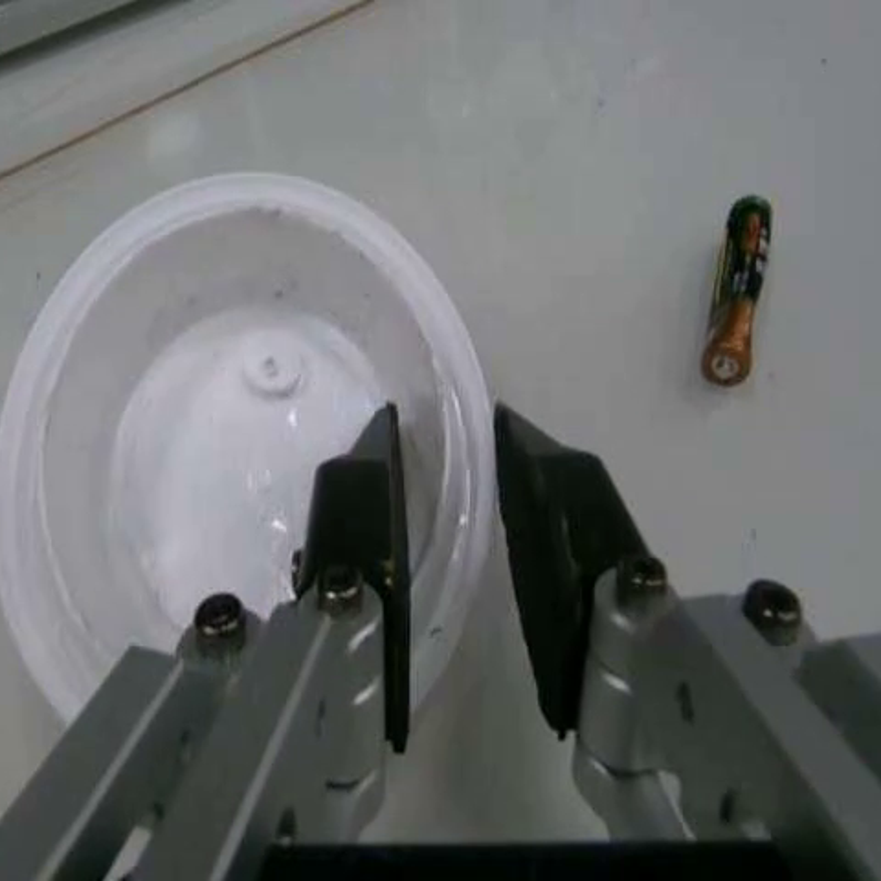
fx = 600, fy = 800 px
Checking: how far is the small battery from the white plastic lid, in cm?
about 13.6 centimetres
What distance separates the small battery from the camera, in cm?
about 13.1 centimetres
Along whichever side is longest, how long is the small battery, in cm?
about 4.1 centimetres
